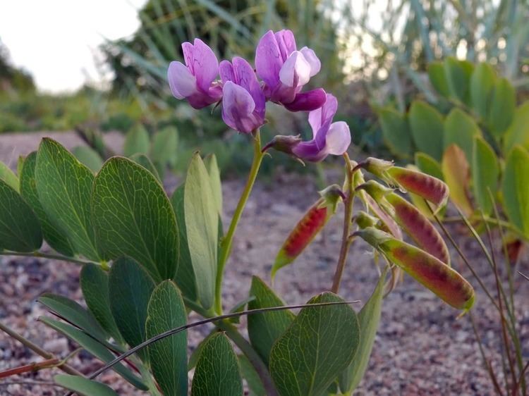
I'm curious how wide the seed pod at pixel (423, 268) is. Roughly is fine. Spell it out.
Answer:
Seven millimetres.
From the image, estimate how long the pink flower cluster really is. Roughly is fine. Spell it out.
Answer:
Forty-seven millimetres.
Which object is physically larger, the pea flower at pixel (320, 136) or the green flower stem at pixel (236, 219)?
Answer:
The green flower stem.
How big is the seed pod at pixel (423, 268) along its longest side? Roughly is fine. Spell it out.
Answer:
Thirty-three millimetres.
